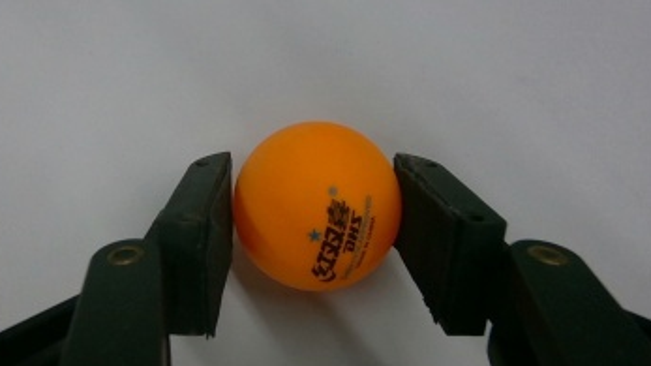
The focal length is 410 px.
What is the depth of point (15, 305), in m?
0.10
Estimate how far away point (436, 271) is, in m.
0.07
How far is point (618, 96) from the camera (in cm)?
13.7
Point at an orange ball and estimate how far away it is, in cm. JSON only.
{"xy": [317, 209], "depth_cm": 7.3}
